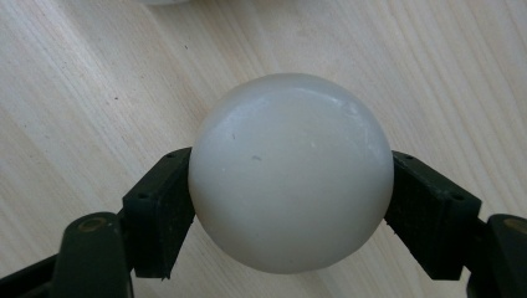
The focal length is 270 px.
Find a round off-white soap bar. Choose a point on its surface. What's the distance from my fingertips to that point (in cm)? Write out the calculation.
Where the fingertips would meet: at (284, 164), depth ≈ 11.2 cm
Round off-white soap bar: at (291, 169), depth ≈ 7.4 cm
Ahead = object depth − fingertip depth = 7.4 − 11.2 = -3.8 cm
Right of the fingertips ≈ -0.1 cm
Down from the fingertips ≈ -0.1 cm
Straight-line distance = √(ahead² + right² + down²) = √((-3.8)² + (-0.1)² + (-0.1)²) = 3.8 cm
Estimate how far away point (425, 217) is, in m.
0.07
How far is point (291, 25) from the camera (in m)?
0.14
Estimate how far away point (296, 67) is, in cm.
14.4
